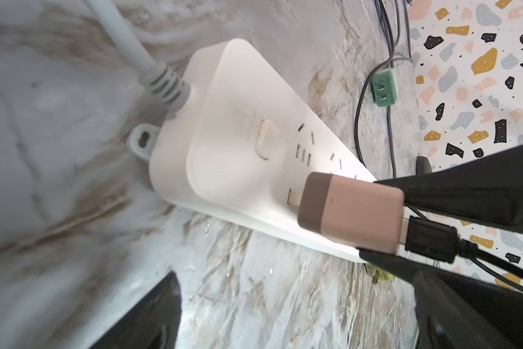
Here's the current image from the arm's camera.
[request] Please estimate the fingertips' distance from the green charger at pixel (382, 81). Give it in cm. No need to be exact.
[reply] 30
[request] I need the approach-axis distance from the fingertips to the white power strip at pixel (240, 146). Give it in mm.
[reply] 36
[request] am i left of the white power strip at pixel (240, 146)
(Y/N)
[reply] N
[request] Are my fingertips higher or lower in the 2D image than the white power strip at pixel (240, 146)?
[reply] lower
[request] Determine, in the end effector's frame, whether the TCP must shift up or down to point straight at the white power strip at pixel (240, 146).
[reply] up
